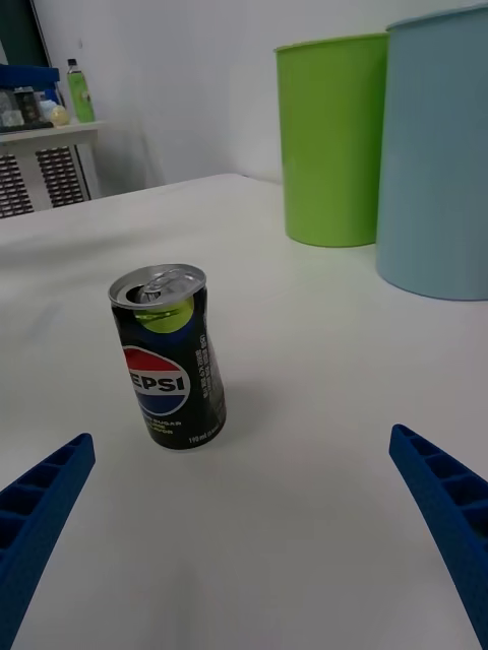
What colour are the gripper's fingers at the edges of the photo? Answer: Dark blue
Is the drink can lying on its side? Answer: No, the drink can is standing upright.
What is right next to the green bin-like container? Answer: A light blue container is right next to the green one.
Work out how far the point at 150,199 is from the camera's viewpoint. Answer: Looks like 0.835 metres.
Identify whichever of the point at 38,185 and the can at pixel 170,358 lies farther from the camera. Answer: The farther one is the point at 38,185.
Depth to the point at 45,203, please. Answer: Roughly 1.595 metres.
